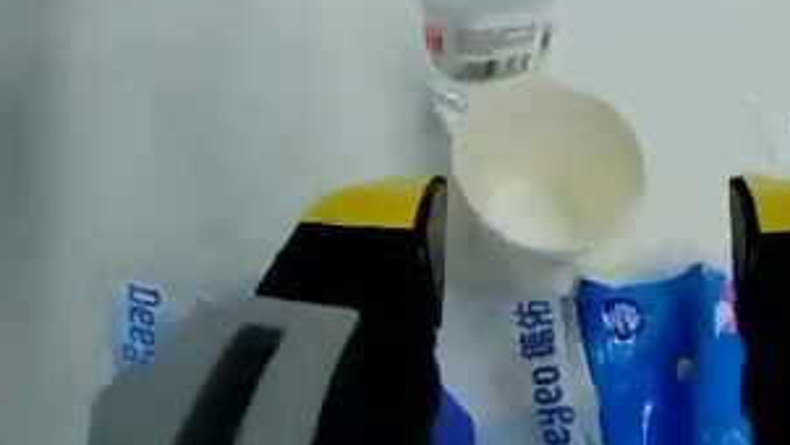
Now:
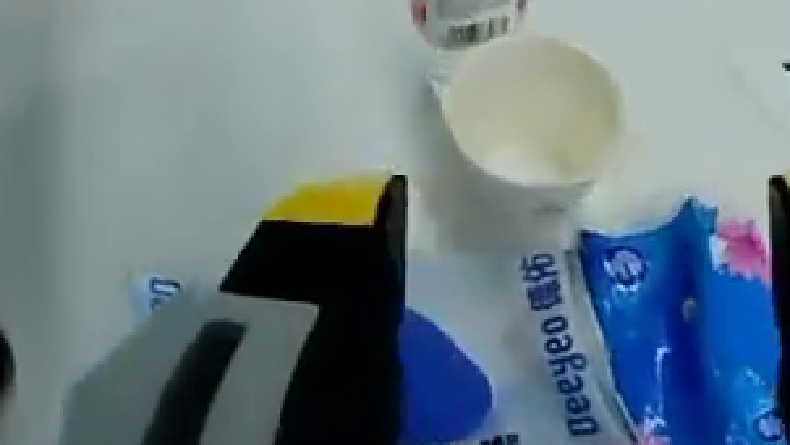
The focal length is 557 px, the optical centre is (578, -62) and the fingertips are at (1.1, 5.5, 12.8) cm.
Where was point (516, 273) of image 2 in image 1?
[510, 318]
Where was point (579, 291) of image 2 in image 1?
[573, 340]
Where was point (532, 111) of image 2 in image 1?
[545, 153]
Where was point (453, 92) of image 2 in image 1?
[465, 130]
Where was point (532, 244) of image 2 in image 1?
[529, 289]
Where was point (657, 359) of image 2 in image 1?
[645, 414]
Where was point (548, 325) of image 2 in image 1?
[538, 375]
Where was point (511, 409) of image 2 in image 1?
out of view
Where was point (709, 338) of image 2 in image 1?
[701, 399]
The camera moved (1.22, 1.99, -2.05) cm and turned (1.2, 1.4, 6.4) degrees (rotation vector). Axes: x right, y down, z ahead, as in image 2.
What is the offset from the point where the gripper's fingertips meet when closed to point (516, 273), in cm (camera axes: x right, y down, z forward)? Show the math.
Match in image 1: (510, 318)
Lens distortion: too large to triangulate
Depth ≈ 21.8 cm
Right of the camera ≈ -2.8 cm
Down from the camera ≈ 15.2 cm
From the fingertips = (right, down, depth) - fingertips = (-2.8, 15.2, 21.8) - (1.1, 5.5, 12.8) = (-3.9, 9.7, 9.0) cm
Between the fingers? no
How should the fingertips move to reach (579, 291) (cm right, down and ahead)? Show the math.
Match in image 1: (573, 340)
Lens distortion: too large to triangulate
Depth ≈ 20.8 cm
Right of the camera ≈ 0.0 cm
Down from the camera ≈ 15.5 cm
From the fingertips = (right, down, depth) - fingertips = (0.0, 15.5, 20.8) - (1.1, 5.5, 12.8) = (-1.1, 10.0, 8.0) cm
Between the fingers? no
